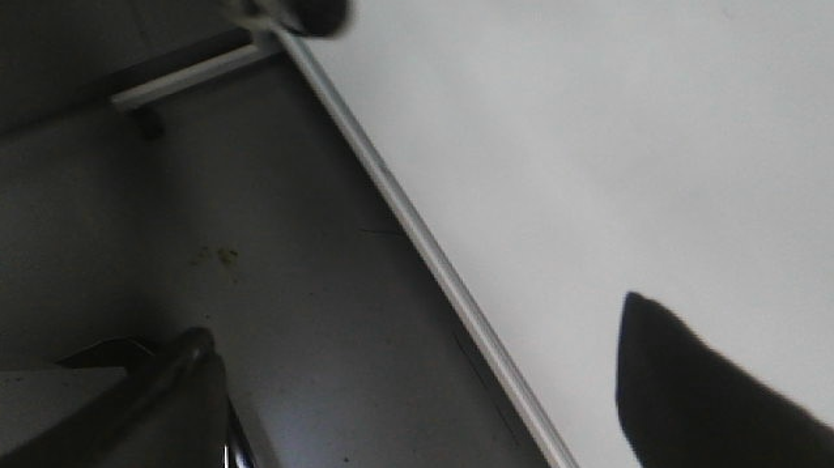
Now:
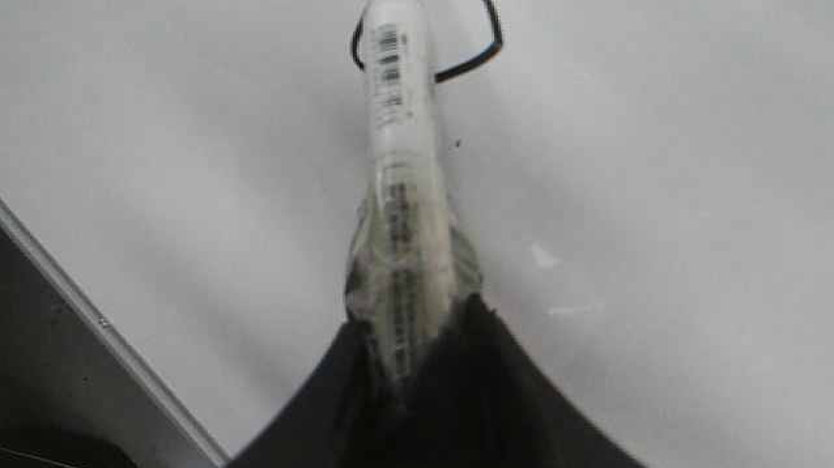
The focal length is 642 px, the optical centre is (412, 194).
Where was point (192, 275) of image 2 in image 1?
[489, 122]
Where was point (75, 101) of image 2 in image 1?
[439, 1]
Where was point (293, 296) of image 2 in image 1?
[572, 131]
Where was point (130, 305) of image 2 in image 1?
[418, 151]
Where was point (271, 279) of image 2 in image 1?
[558, 120]
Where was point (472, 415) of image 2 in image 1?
on the gripper
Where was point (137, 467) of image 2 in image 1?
[232, 405]
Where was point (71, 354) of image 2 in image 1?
[201, 294]
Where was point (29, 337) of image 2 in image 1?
[171, 271]
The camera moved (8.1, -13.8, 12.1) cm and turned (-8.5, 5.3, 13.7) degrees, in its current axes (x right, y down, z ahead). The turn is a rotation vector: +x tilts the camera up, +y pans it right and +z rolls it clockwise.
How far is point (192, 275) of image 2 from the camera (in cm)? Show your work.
In image 1: (489, 122)
Lens distortion: small
Without the rotation = (489, 122) rotated by (8.5, -5.3, -13.7) degrees = (400, 15)
Parallax in y = 15 − 275 = -260 px
Pixels from centre = 15 − 194 = -179 px
Depth = (focal length × move down − pixels from centre × move ahead) ÷ parallax = (642 × (-13.8) − (-179) × 12.1) ÷ (-260) = (-8859.6 − (-2165.9)) ÷ (-260) = -6693.7 ÷ (-260) = 25.7 cm
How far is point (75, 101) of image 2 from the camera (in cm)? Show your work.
In image 1: (439, 1)
Lens distortion: small
Without the rotation = (439, 1) rotated by (8.5, -5.3, -13.7) degrees = (319, -102)
Parallax in x = 319 − 75 = 244 px
Pixels from centre = 319 − 412 = -93 px
Depth = (focal length × move right − pixels from centre × move ahead) ÷ parallax = (642 × 8.1 − (-93) × 12.1) ÷ 244 = (5200.2 − (-1125.3)) ÷ 244 = 6325.5 ÷ 244 = 25.9 cm
